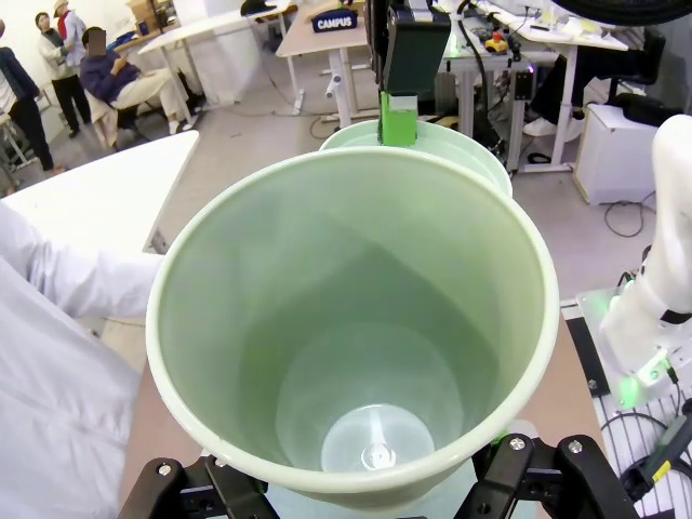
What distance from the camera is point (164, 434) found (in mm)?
441

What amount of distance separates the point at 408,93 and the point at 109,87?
11.325 feet

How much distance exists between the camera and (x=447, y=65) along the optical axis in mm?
1548

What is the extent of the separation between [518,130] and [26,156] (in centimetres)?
567.4

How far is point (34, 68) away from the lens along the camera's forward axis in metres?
3.152

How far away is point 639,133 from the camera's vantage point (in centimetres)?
145.6

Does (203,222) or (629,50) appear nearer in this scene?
(203,222)

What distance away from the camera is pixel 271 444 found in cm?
13.2

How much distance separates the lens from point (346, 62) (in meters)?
1.739

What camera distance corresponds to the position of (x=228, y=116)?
317.1 cm

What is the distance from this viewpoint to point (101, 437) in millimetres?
414

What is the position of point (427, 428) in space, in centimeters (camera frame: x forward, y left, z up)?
(17.0, -3.8, -7.6)

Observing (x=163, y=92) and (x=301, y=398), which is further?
(x=163, y=92)

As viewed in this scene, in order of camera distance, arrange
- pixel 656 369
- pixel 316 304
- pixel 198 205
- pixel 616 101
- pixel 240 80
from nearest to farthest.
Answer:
pixel 316 304
pixel 656 369
pixel 616 101
pixel 198 205
pixel 240 80

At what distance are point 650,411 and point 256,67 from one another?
448.7cm

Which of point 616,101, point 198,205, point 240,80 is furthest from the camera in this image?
point 240,80

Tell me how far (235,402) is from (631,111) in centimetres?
210.0

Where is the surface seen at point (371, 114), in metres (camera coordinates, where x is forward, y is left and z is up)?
(2.709, -0.191, 1.095)

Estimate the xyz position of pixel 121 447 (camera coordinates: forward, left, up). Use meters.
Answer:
(0.441, 0.309, -0.251)

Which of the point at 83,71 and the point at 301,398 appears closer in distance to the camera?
the point at 301,398

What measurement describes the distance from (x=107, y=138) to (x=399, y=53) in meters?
3.751

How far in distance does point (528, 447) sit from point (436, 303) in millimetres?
62

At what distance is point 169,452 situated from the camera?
42.2 cm
